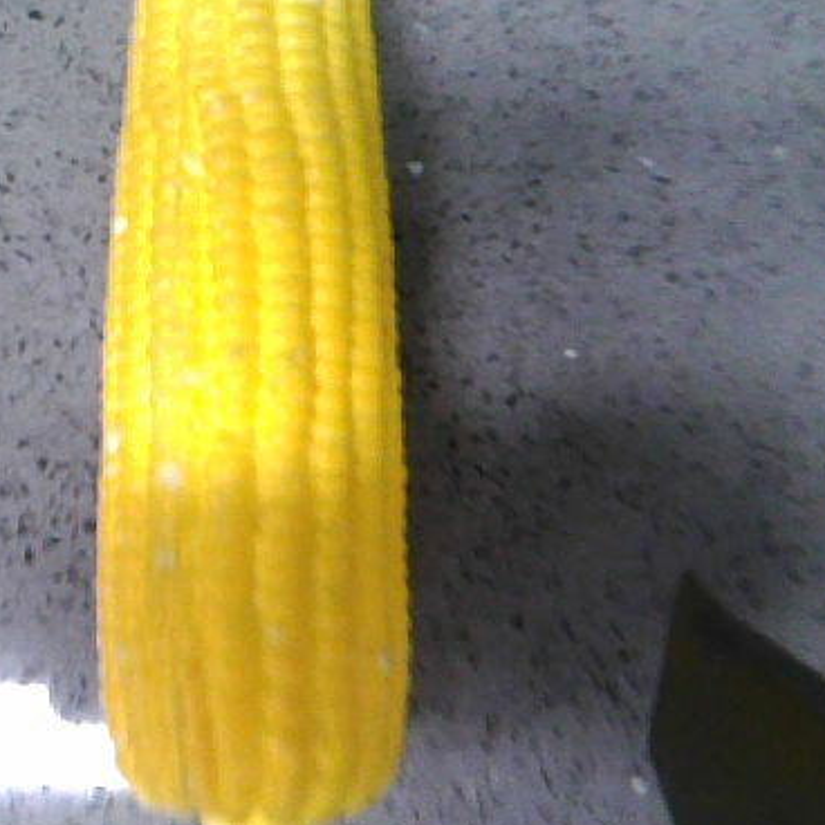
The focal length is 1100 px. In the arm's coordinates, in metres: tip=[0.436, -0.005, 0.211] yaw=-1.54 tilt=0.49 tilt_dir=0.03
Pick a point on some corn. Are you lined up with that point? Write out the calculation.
Corn: at (252, 606)
Going straight down, the gripper lands at: (300, 656)
Gap right in the image ≈ -0.007 m
Gap up in the image ≈ 0.007 m
Image right, in the arm's axes = (cos(yaw), sin(yaw)) = (cos(-1.54), sin(-1.54)) = (0.031, -1.000)
Image up, in the arm's axes = (-sin(yaw), cos(yaw)) = (1.000, 0.031)
Move = gap right × image right + gap up × image up = -0.007 × (0.031, -1.000) + 0.007 × (1.000, 0.031) = (0.007, 0.007) m
New position = tip + move = (0.436, -0.005) + (0.007, 0.007) = (0.443, 0.002) m
Distance to move = √(0.007² + 0.007²) = 0.010 m
Lined up (within 0.02 m)? 0.010 < 0.02, so yes
